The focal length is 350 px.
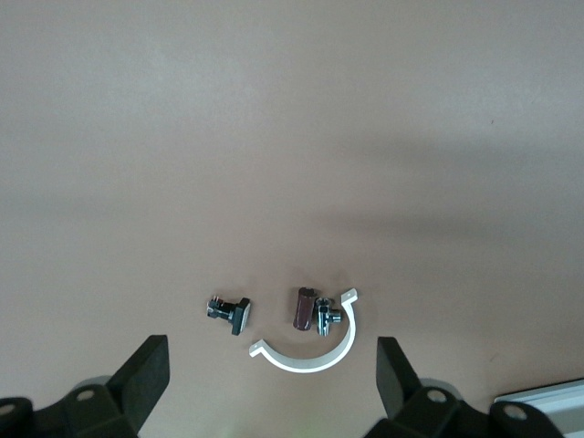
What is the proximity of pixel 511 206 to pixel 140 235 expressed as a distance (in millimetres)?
552

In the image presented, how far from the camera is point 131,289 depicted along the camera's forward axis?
56.4cm

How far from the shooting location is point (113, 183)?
51.4cm

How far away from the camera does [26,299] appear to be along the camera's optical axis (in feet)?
1.881

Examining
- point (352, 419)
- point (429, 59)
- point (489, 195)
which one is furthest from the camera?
point (352, 419)

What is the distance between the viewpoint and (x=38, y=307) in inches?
22.72

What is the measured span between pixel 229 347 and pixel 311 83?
0.433 meters

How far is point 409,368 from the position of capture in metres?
0.124

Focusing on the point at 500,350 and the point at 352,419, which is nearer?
the point at 500,350

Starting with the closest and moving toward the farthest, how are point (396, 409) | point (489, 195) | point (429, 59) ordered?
1. point (396, 409)
2. point (429, 59)
3. point (489, 195)

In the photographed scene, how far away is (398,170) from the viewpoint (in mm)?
499

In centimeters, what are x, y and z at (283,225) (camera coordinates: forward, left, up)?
(52.7, 1.7, -0.4)

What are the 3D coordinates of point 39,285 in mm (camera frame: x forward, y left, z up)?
(565, 412, -100)

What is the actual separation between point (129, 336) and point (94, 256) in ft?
0.483

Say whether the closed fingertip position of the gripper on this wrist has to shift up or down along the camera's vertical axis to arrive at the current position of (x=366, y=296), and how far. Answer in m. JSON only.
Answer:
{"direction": "down", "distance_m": 0.053}

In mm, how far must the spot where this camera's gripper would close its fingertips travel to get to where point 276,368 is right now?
475

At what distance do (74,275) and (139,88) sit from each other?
31.1cm

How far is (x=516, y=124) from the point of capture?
47.7 cm

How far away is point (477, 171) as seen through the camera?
1.630 feet

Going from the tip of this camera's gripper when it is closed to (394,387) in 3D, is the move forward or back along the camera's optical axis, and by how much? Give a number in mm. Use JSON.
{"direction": "back", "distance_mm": 39}

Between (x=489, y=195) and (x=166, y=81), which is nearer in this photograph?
(x=166, y=81)

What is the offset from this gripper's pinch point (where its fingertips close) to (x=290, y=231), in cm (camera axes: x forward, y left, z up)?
(36.5, -0.4, 5.0)

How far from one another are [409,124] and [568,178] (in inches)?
9.57

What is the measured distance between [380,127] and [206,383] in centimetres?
51.0

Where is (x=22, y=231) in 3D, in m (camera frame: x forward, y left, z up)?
(0.539, 0.419, -0.013)

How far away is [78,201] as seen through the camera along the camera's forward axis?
52.3 cm

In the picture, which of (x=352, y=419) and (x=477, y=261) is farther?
(x=352, y=419)
